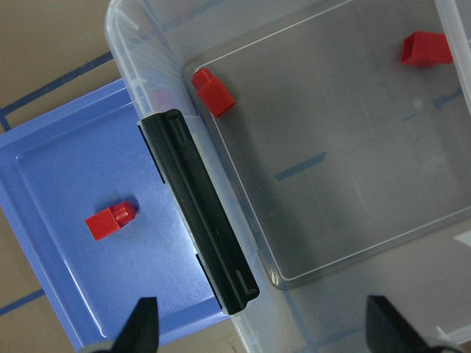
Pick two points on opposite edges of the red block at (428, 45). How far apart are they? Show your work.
Actual size ≈ 4.1 cm
Edge pixels: (425, 67), (430, 32)
Size in the image = √((430 - 425)² + (67 - 32)²) = 35 px
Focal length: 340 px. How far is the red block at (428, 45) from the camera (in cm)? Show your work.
Distance = focal length · actual size / size in the image = 340 · 4.1 / 35 = 39.8 cm
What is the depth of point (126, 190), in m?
0.460
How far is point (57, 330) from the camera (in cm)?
48.4
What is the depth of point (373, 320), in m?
0.137
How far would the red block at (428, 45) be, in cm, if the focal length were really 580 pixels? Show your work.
Distance = focal length · actual size / size in the image = 580 · 4.1 / 35 = 67.9 cm
